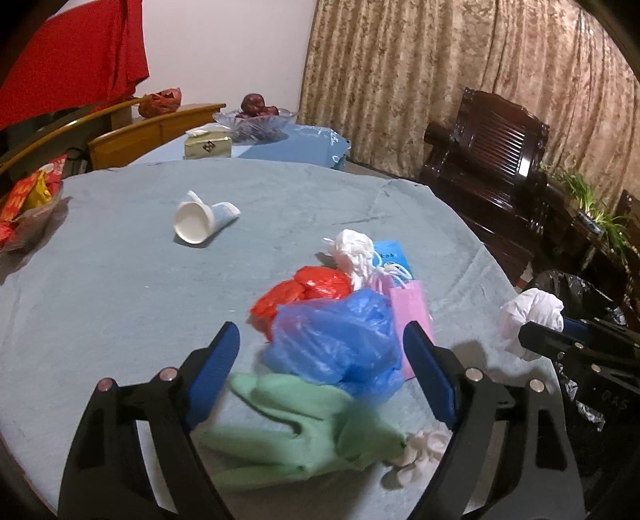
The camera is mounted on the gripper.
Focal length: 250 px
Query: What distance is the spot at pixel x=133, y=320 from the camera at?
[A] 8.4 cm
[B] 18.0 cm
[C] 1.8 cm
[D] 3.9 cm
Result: [B] 18.0 cm
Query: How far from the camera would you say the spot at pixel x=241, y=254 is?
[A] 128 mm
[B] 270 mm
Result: [B] 270 mm
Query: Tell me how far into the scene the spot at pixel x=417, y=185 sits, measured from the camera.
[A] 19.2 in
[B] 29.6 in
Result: [A] 19.2 in
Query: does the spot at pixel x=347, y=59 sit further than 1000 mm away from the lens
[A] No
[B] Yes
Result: [B] Yes
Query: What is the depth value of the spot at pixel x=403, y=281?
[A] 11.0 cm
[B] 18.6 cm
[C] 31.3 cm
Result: [B] 18.6 cm
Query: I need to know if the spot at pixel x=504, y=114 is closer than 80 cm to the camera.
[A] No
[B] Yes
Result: [A] No
